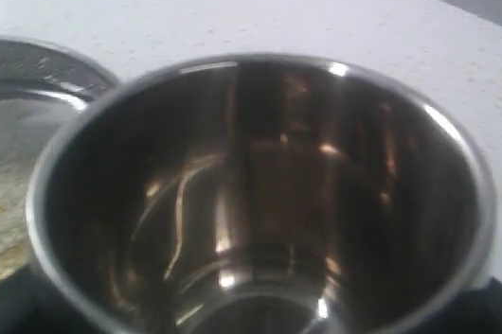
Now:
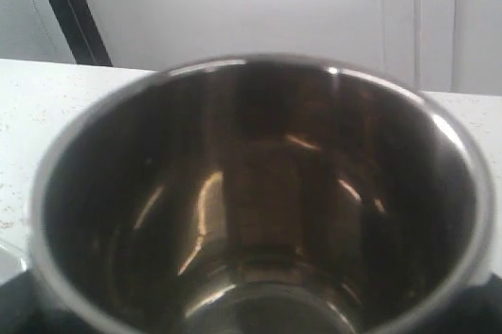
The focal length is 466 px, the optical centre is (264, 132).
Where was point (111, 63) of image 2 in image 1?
out of view
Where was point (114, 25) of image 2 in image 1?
out of view
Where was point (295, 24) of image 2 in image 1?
out of view
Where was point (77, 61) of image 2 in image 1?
out of view
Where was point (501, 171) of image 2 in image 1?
out of view
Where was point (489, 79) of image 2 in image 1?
out of view
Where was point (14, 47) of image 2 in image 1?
out of view
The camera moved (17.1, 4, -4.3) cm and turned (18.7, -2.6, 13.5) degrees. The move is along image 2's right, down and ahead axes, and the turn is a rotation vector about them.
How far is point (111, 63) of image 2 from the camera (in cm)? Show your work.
In image 1: out of view, so can't triangulate
Estimated depth ≈ 129.2 cm
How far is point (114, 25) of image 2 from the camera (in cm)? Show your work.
In image 1: out of view, so can't triangulate
Estimated depth ≈ 119.3 cm
